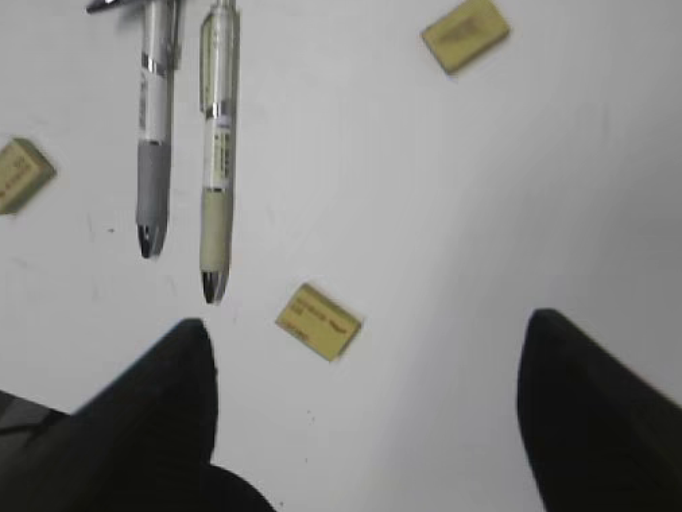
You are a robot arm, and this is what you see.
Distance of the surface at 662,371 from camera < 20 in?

yes

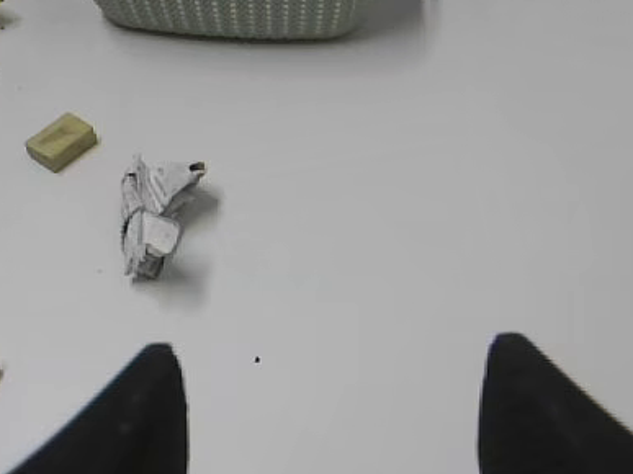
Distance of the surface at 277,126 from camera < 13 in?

no

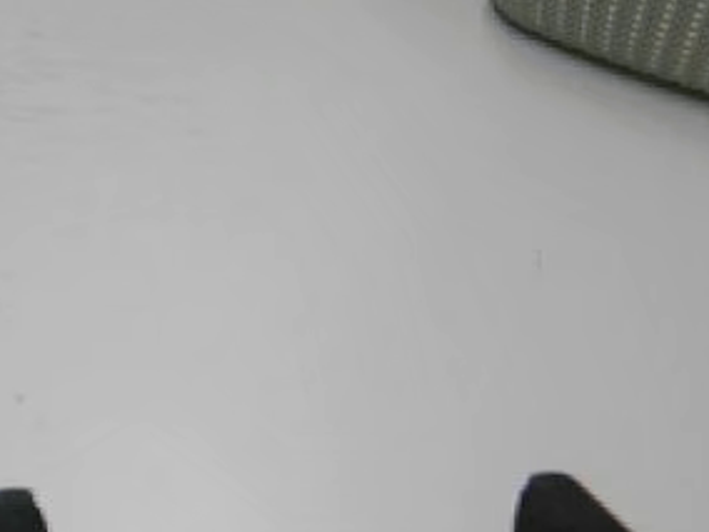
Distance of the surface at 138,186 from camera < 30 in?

yes

